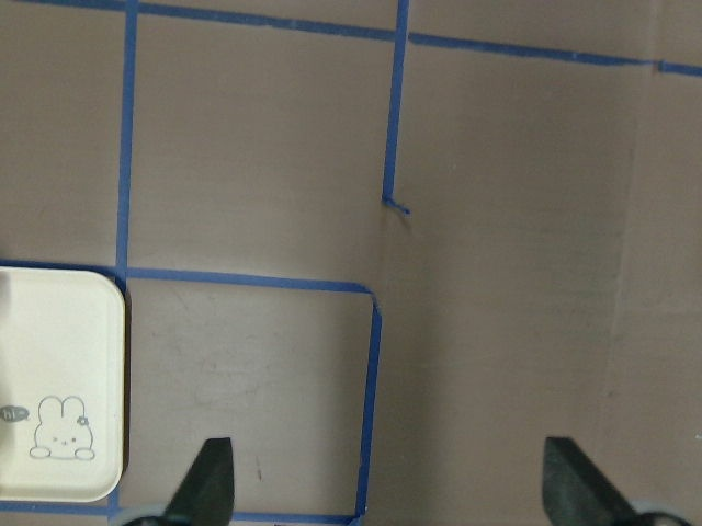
Question: Estimate how far from the lens pixel [100, 179] is. No need to be exact. Reply in plain English.
Answer: I'd say 0.46 meters.

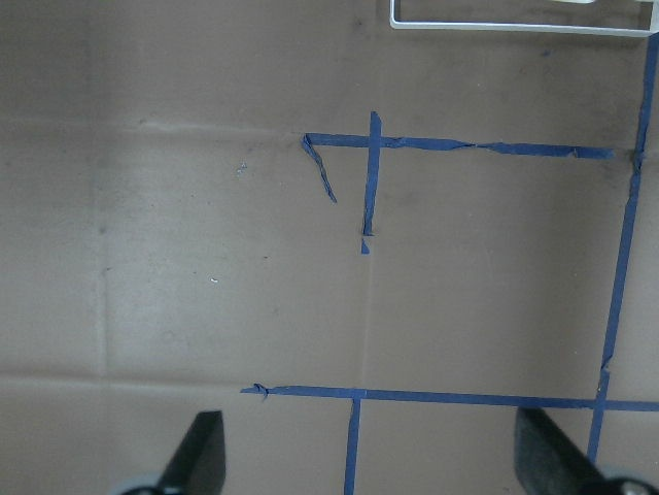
Question: Estimate how far from the lens pixel [539, 35] is. No need to be exact. Reply in plain English.
Answer: I'd say 0.42 meters.

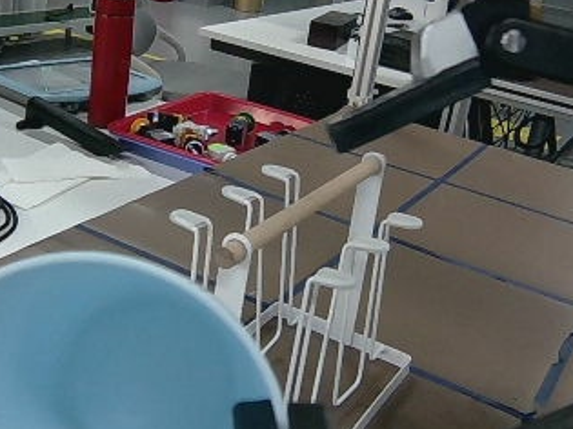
Question: Estimate how far from the lens pixel [377, 349] is. No need to be exact. Reply in plain English.
Answer: I'd say 0.75 meters.

